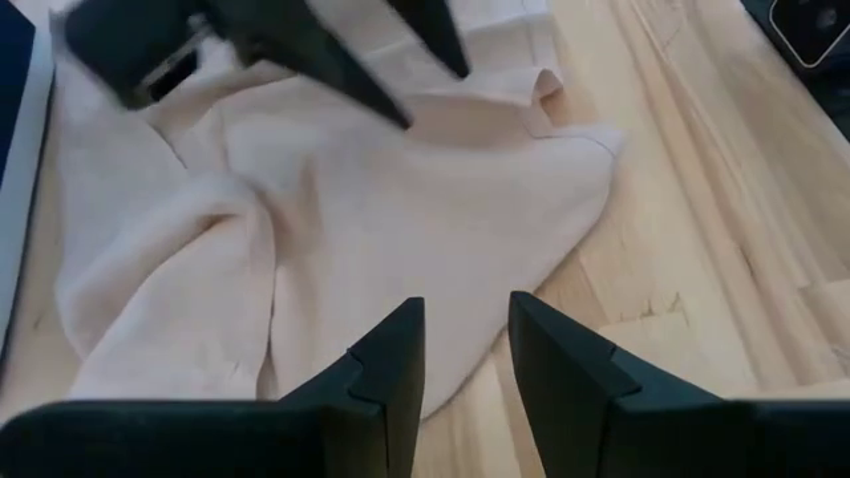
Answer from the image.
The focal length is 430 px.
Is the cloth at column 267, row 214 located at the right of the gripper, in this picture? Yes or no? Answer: no
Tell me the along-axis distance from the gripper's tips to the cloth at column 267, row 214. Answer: 14.5 cm
